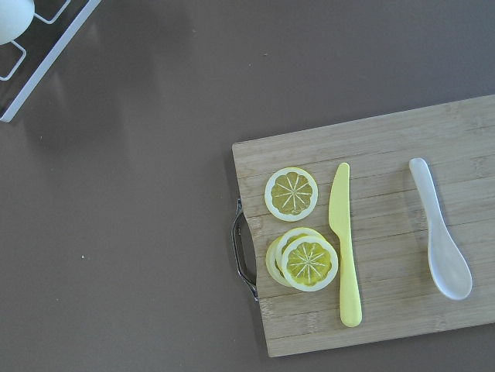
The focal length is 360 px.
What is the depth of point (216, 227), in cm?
41.4
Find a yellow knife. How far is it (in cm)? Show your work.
Position in the image: (339, 217)
Edges: (337, 170), (350, 326)
Size in pixels = sqrt((350 - 337)**2 + (326 - 170)**2) = 157 px
Actual size ~ 16.5 cm
Depth = focal length * actual size / size in pixels = 360 * 16.5 / 157 = 37.8 cm
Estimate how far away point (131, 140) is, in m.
0.43
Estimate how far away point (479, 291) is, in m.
0.38
